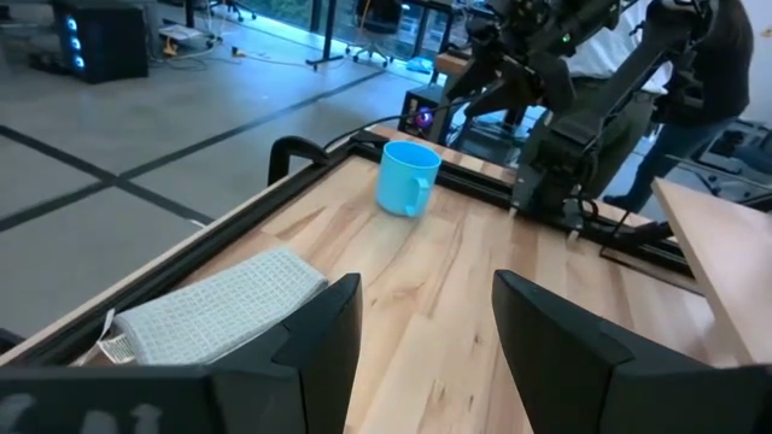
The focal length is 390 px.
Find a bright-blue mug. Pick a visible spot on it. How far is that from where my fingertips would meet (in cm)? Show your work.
Where the fingertips would meet: pixel (426, 289), depth ≈ 11.0 cm
Bright-blue mug: pixel (395, 187), depth ≈ 56.3 cm
Forward = object depth − fingertip depth = 56.3 − 11.0 = 45.3 cm
Right of the fingertips ≈ -0.3 cm
Down from the fingertips ≈ -6.7 cm
Total distance = √(forward² + right² + down²) = √(45.3² + (-0.3)² + (-6.7)²) = 45.8 cm
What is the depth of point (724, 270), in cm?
35.8
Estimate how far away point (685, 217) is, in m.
0.446
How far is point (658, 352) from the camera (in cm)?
6.2
